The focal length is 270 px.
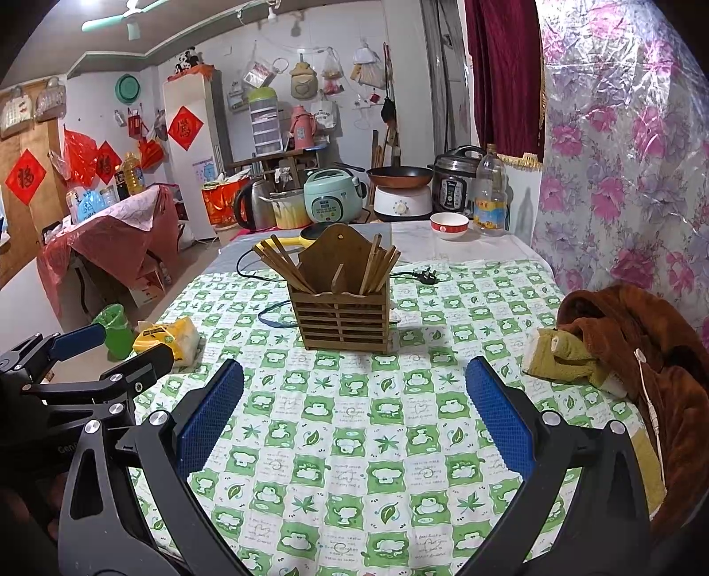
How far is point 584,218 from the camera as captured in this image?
469mm

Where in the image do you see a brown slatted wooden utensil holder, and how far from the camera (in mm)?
(344, 310), 396 mm

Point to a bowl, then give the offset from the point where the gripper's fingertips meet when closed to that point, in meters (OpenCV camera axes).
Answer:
(448, 225), offset (0.266, -0.202, 0.609)

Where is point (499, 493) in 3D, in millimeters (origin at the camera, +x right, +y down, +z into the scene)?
(162, 237, 206)

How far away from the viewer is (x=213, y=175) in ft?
6.883

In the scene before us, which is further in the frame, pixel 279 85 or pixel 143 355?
pixel 279 85

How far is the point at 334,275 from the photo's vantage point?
43.3cm

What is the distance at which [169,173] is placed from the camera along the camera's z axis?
7.534 ft

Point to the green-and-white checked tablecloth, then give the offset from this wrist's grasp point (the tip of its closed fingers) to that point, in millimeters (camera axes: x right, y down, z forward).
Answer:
(355, 420), offset (-1, 145, 200)

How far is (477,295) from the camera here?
0.527 metres

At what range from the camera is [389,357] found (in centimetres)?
42.0

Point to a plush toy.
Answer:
(621, 345)

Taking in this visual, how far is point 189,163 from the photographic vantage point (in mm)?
2036

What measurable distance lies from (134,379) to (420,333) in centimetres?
42.4

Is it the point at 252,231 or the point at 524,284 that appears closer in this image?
the point at 524,284

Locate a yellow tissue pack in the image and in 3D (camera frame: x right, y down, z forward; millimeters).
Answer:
[170, 336], at (-329, 95, 398)

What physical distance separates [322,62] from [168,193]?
170.2 cm

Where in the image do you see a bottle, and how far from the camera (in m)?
[489, 194], 0.736 m

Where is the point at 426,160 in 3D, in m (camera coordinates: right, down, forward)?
(0.612, -1.059, 2.119)

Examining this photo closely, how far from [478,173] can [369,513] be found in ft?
2.864

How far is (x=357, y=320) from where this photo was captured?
1.313 feet

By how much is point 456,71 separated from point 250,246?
2.226 meters

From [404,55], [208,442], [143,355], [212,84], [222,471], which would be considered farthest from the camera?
[212,84]
